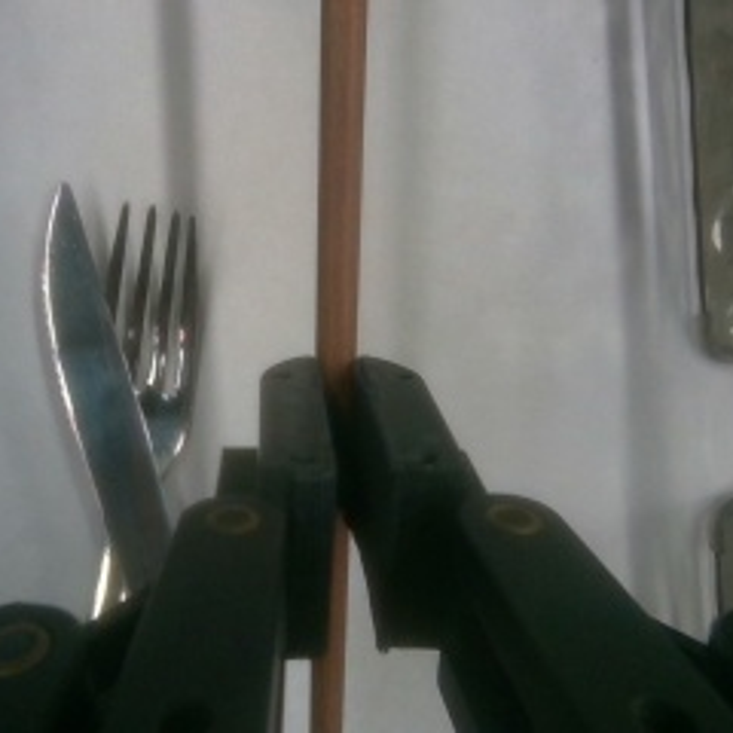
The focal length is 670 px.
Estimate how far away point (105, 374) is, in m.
0.145
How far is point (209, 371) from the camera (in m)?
0.159
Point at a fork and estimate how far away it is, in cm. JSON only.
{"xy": [157, 349], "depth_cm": 15.5}
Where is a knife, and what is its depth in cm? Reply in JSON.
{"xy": [99, 401], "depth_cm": 14.4}
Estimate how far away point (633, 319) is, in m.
0.182
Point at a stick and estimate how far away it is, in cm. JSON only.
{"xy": [334, 129], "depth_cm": 8.5}
